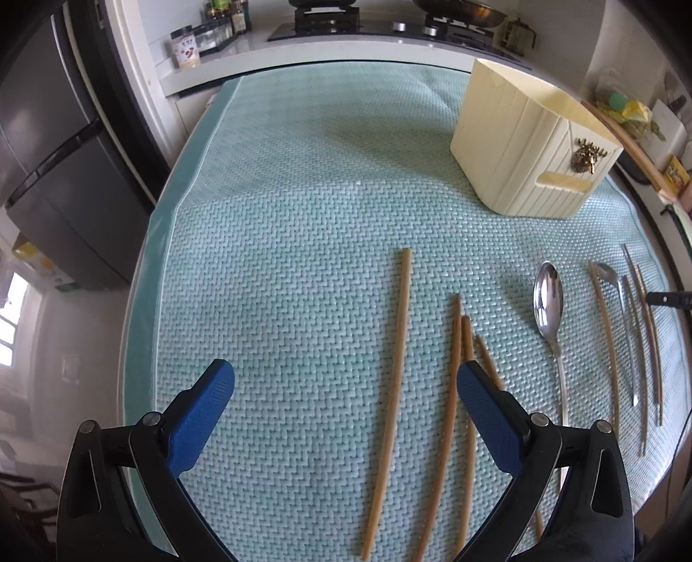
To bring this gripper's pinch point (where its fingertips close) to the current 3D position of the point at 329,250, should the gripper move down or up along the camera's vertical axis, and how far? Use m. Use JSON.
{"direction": "up", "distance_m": 0.064}

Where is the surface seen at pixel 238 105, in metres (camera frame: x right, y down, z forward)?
(-0.176, -0.301, 0.345)

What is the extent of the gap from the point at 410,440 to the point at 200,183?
0.313m

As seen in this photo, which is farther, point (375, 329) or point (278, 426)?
point (375, 329)

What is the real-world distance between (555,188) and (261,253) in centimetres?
28.5

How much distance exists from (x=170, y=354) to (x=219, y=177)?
0.193 meters

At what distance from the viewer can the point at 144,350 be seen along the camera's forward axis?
17.2 cm

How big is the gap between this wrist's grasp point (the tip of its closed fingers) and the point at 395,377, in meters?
0.056

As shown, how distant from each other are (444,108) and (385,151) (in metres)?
0.190

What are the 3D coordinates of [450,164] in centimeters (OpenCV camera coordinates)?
(12.1, -13.8, 26.5)

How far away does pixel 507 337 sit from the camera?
0.178 metres

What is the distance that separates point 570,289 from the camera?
7.52 inches

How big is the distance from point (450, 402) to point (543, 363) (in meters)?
0.093

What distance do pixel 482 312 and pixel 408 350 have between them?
0.224 ft

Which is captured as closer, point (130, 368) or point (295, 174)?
point (130, 368)

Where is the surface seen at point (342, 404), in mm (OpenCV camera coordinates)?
(-1, 76, 160)

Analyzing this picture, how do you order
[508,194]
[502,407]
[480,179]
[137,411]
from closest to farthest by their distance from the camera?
[502,407]
[137,411]
[508,194]
[480,179]

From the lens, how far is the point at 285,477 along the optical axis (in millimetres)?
137

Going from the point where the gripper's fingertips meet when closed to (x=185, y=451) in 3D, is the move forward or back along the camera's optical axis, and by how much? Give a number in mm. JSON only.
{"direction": "back", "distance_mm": 68}

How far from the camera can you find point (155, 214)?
0.231 m

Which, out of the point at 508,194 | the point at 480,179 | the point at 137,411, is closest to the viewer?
the point at 137,411

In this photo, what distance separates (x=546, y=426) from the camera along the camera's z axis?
0.058 m

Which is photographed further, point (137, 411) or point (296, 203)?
point (296, 203)

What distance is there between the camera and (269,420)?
0.154 metres

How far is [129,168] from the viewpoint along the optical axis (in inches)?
19.27

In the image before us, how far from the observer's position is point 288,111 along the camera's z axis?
32.2 cm

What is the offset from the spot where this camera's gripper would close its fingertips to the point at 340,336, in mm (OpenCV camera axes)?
(-2, -1, 50)
